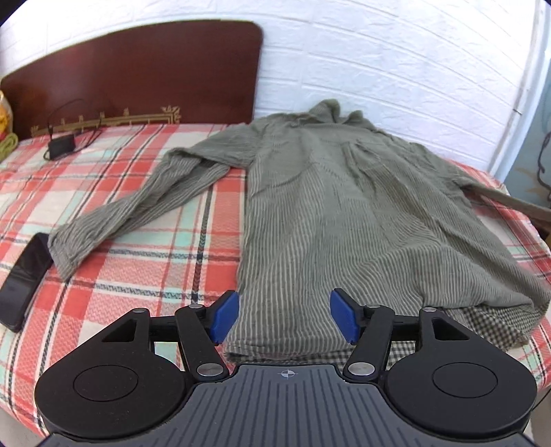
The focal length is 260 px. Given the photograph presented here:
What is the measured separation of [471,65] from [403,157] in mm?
394

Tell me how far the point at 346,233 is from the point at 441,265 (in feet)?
0.395

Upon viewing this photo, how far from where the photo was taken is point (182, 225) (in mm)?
291

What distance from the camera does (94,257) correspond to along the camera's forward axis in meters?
0.232

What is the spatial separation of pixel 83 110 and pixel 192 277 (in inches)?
22.82

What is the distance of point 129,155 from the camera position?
15.49 inches

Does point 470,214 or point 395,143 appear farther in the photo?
point 395,143

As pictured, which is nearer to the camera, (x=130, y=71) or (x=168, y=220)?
(x=168, y=220)

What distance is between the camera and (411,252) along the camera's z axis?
27.5 cm

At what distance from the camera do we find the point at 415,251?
274mm

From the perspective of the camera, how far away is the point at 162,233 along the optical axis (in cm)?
27.6

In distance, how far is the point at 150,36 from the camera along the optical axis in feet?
1.230

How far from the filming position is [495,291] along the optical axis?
0.241 m

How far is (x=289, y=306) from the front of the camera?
0.660ft

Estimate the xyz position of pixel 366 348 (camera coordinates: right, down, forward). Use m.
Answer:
(0.025, 0.035, 0.070)

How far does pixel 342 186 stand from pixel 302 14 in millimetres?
398

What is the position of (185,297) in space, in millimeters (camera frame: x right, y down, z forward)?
(-91, 60, 221)

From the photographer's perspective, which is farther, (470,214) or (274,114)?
(274,114)

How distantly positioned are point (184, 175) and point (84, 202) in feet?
0.550

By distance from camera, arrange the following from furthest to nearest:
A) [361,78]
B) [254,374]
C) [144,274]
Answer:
1. [361,78]
2. [144,274]
3. [254,374]

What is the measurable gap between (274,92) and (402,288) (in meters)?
0.490

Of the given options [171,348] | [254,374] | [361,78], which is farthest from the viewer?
[361,78]

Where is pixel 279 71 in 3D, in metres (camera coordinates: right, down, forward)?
(-0.011, -0.355, 0.490)
